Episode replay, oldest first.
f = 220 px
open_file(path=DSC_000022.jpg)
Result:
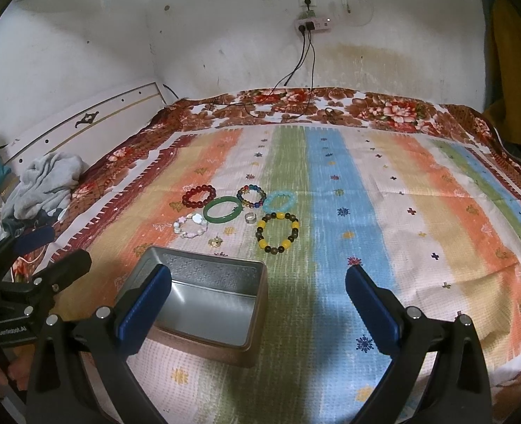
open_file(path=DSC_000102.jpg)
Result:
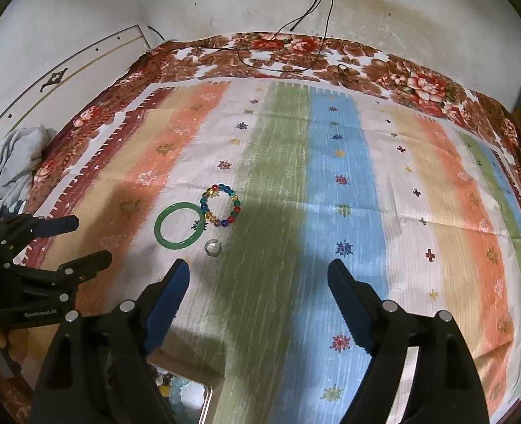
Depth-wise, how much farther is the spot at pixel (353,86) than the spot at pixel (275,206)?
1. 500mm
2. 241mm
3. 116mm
2
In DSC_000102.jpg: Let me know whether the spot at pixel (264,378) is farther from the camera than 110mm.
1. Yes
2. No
1
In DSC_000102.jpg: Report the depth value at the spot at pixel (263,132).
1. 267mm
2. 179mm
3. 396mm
3
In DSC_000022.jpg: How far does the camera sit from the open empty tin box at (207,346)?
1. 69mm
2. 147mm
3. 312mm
2
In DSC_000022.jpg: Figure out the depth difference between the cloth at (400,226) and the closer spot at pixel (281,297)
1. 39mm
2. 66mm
2
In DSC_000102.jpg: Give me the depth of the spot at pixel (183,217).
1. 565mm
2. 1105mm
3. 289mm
3
